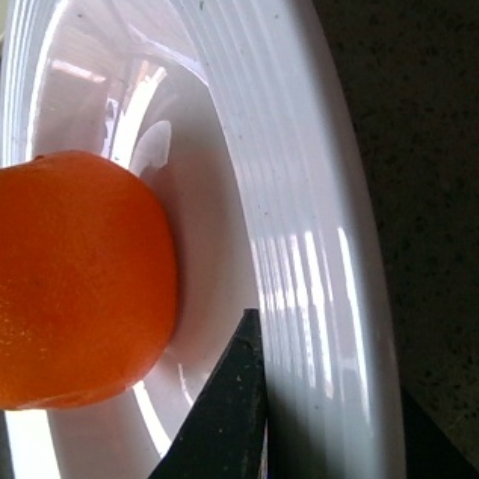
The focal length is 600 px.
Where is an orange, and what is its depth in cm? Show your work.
Pixel: (56, 242)
Endpoints: (52, 155), (67, 407)
Size in the image = sqrt((67 - 52)^2 + (407 - 155)^2) = 252 px
Real size: about 6.4 cm
Distance from the camera = focal length * real size / size in the image = 600 * 6.4 / 252 = 15.2 cm
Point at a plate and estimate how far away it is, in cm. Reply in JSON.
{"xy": [191, 95], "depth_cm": 15.6}
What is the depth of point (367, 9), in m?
0.150
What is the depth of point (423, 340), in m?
0.142
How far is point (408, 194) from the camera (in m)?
0.142
